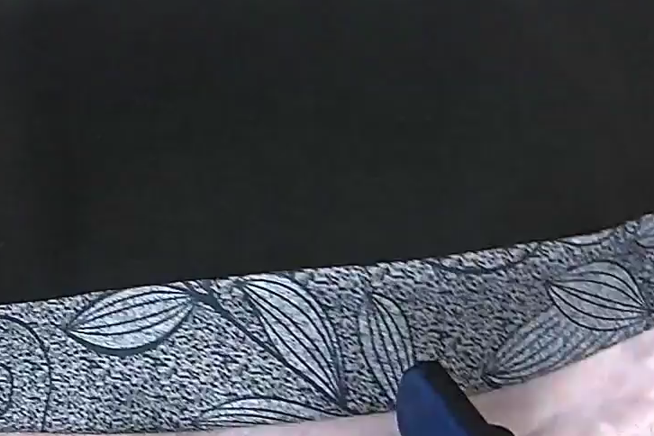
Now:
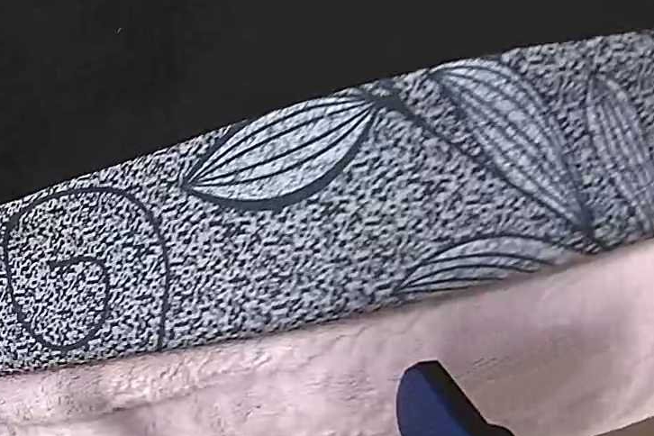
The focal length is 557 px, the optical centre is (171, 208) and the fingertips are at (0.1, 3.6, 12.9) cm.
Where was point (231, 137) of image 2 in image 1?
[98, 302]
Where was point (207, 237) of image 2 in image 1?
[77, 366]
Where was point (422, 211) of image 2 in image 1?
[218, 373]
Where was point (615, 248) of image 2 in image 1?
[365, 414]
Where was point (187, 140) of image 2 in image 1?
[70, 297]
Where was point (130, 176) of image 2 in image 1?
[31, 314]
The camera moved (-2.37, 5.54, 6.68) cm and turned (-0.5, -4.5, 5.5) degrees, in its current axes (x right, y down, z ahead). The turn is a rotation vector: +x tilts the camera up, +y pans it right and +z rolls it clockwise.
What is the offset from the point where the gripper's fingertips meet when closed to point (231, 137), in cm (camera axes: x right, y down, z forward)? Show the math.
In image 1: (98, 302)
Lens distortion: small
With the camera's turn undone = (98, 302) rotated by (0.5, 4.5, -5.5) degrees = (151, 301)
Shift in y = 301 - 137 = 164 px
Pixels from centre = 301 - 208 = 93 px
Depth = (focal length * move down - pixels from centre * move ahead) / shift = (557 * 5.54 - 93 * 6.68) / 164 = (3085.78 - 621.24) / 164 = 2464.54 / 164 = 15.0 cm
Right of the camera = (x - centre x) * depth / focal length = (231 - 171) * 15.0 / 557 = 1.6 cm
Down from the camera = (y - centre y) * depth / focal length = (137 - 208) * 15.0 / 557 = -1.9 cm
Offset = (right, down, depth) - fingertips = (1.6, -1.9, 15.0) - (0.1, 3.6, 12.9) = (1.5, -5.5, 2.1) cm
Would the fingertips close on that exact spot? no
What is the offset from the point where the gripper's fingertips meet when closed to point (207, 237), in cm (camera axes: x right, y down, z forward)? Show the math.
In image 1: (77, 366)
Lens distortion: too large to triangulate
Depth ≈ 14.7 cm
Right of the camera = (x - centre x) * depth / focal length = (207 - 171) * 14.7 / 557 = 1.0 cm
Down from the camera = (y - centre y) * depth / focal length = (237 - 208) * 14.7 / 557 = 0.8 cm
Offset = (right, down, depth) - fingertips = (1.0, 0.8, 14.7) - (0.1, 3.6, 12.9) = (0.9, -2.8, 1.8) cm
Would the fingertips close on that exact spot? no
